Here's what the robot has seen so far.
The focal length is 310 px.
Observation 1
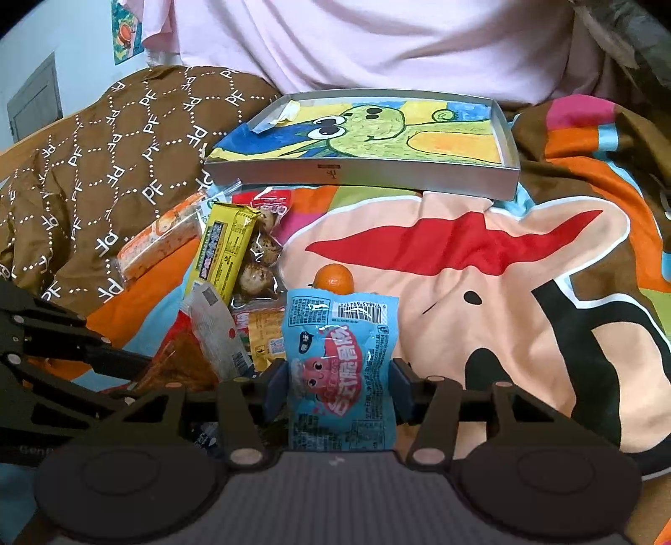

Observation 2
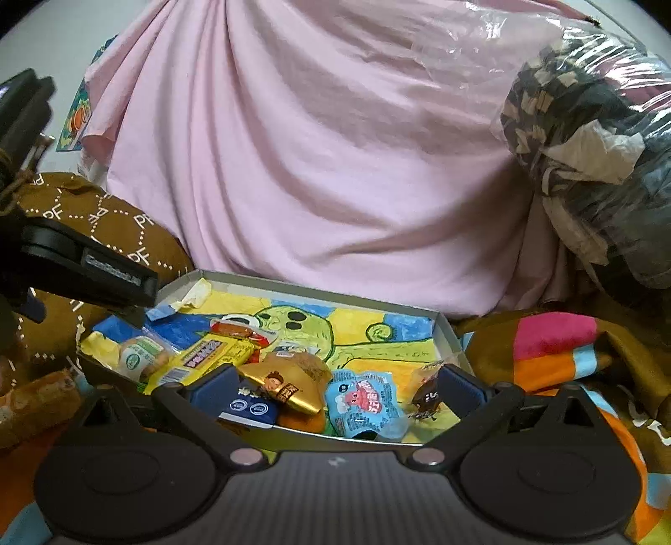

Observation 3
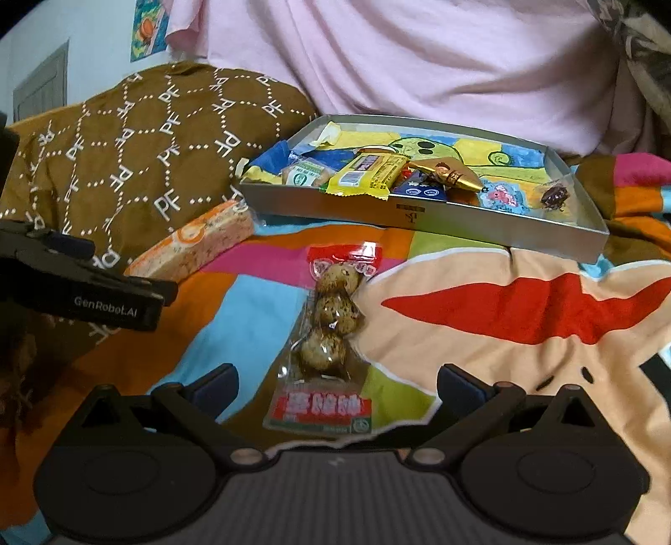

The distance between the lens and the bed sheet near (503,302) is 0.203 m.
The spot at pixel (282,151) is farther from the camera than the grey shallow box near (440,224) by 0.099 m.
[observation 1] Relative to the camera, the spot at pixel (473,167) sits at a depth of 0.236 m.
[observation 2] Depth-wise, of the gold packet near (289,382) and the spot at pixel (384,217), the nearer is the gold packet near (289,382).
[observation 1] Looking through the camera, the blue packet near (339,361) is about 0.139 m away.
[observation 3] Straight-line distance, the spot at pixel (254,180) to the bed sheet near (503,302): 0.240 m.
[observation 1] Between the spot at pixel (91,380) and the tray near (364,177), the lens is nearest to the spot at pixel (91,380).
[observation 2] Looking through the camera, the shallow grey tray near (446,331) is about 0.360 m away.
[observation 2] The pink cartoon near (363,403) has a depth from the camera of 0.235 m.
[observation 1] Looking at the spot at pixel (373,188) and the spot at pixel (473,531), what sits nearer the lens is the spot at pixel (473,531).
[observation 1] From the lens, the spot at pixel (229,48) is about 0.437 m away.
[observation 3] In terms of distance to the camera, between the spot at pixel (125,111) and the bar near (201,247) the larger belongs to the spot at pixel (125,111).
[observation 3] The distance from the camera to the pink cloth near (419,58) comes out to 0.375 m.
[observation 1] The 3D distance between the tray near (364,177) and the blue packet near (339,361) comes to 0.204 m.
